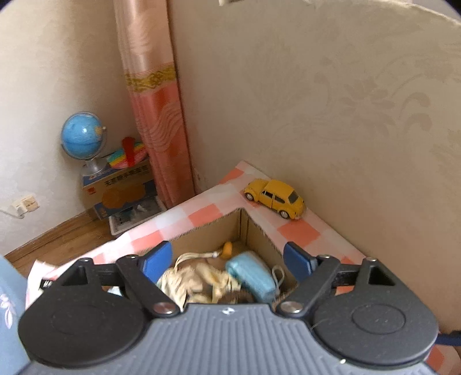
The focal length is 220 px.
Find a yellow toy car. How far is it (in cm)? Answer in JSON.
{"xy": [274, 194], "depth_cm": 36.1}
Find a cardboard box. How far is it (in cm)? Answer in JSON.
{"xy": [112, 190], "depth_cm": 86.1}
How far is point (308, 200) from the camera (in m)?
0.38
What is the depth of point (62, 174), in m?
0.87
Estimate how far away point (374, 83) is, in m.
0.18
